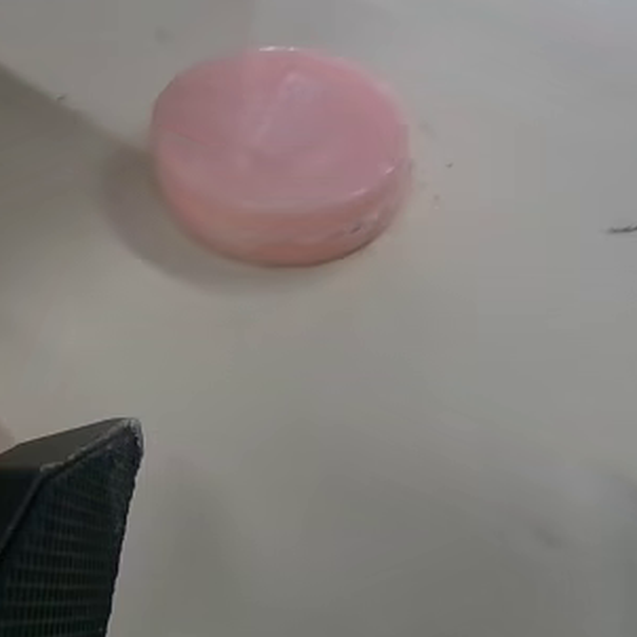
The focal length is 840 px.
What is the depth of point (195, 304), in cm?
15.7
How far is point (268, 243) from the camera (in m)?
0.166
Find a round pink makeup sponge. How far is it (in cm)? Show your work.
Pixel: (281, 144)
Edges: (155, 157), (408, 157)
Span in pixels = 408 - 155 = 253 px
Actual span: about 5.3 cm
Depth = focal length * actual span / span in pixels = 840 * 5.3 / 253 = 17.6 cm
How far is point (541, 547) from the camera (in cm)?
13.0
